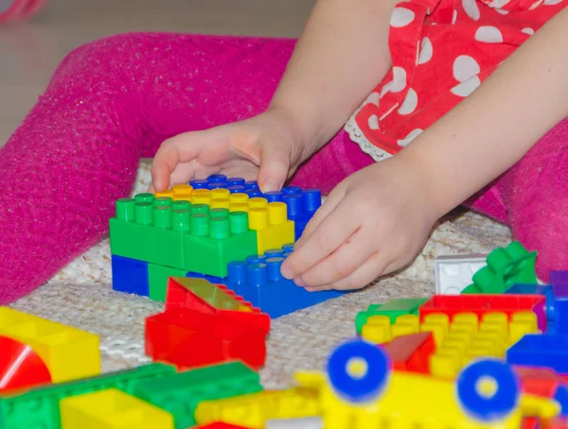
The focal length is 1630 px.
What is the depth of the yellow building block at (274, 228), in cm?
114.0
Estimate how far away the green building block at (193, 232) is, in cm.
113.3
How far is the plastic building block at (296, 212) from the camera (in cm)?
117.3
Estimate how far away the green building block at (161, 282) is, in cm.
115.4
